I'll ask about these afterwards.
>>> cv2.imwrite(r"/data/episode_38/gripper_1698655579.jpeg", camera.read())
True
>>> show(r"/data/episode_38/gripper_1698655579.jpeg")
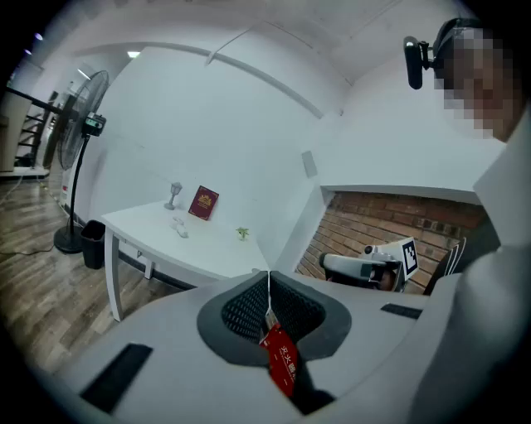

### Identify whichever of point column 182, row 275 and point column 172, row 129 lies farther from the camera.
point column 172, row 129

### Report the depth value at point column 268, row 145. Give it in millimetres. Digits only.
966

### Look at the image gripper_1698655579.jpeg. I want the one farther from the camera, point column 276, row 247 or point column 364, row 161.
point column 276, row 247

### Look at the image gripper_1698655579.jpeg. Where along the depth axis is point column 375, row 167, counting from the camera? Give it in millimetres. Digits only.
569

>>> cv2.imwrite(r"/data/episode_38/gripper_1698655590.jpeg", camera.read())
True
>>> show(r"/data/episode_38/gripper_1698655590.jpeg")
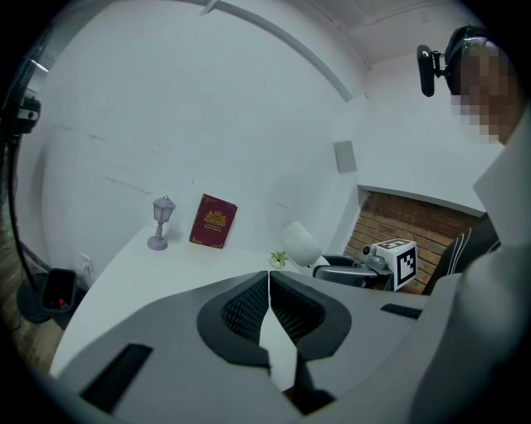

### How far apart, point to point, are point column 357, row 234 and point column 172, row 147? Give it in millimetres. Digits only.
1200

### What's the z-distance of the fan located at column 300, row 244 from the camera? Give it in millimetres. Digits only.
170

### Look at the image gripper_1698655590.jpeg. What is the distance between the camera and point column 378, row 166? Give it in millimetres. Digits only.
647

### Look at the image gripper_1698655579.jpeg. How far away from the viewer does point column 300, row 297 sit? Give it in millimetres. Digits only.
65

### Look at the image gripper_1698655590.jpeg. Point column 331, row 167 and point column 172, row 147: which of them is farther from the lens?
point column 331, row 167

